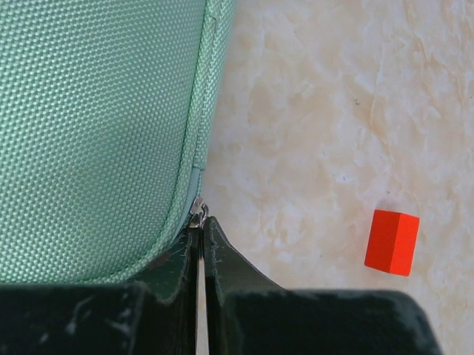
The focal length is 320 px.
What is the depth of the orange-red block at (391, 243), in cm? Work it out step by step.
Physical span ≈ 4.9 cm
Edges: (386, 272), (397, 212)
Span in the image = sqrt((397 - 386)^2 + (272 - 212)^2) = 61 px
Distance = focal length * physical span / span in the image = 320 * 4.9 / 61 = 25.7 cm
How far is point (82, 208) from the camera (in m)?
0.111
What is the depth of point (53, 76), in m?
0.103
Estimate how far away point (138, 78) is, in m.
0.113
